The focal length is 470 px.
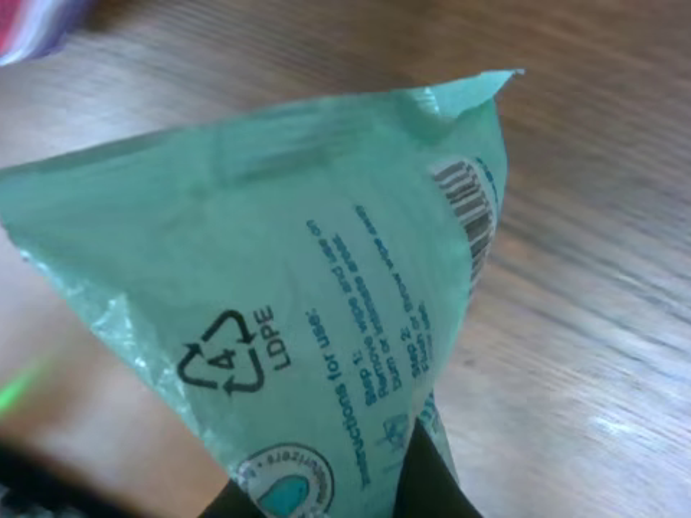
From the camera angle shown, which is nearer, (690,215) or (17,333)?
(690,215)

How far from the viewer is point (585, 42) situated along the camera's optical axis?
0.104 m

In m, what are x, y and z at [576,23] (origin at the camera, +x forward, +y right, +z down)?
(0.102, 0.051, -0.052)

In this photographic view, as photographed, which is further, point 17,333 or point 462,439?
point 17,333

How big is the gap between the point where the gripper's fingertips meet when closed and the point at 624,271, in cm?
9.1

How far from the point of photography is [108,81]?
14.3 cm

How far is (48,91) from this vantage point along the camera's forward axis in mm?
151

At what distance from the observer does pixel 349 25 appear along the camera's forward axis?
0.379 feet

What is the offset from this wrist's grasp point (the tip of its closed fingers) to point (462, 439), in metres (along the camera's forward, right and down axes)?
(0.090, 0.048, 0.037)

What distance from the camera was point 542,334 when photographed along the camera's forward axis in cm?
14.8

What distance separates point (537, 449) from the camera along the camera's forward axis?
0.176m

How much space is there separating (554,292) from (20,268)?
8.69 inches

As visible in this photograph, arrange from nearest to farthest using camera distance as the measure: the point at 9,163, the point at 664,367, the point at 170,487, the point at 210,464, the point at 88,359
1. the point at 664,367
2. the point at 9,163
3. the point at 88,359
4. the point at 210,464
5. the point at 170,487

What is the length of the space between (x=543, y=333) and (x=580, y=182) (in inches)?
2.02

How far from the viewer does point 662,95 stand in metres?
0.105

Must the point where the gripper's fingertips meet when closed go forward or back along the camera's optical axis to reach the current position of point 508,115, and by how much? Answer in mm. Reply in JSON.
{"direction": "forward", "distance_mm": 21}

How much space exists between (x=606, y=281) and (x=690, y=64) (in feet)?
0.190

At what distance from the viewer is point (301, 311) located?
0.184ft

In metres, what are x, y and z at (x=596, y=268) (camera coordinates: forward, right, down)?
(0.131, 0.070, 0.003)

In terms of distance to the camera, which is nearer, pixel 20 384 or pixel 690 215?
pixel 690 215

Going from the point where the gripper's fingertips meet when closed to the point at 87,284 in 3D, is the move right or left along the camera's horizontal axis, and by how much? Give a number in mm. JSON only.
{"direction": "left", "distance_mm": 28}

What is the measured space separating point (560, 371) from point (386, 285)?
0.389ft

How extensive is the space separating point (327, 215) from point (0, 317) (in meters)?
0.251

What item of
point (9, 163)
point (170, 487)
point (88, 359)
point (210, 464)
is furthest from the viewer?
point (170, 487)

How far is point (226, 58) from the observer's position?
0.129m

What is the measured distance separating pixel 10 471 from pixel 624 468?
0.405 metres

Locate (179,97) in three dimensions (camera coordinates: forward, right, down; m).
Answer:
(0.139, -0.050, -0.049)
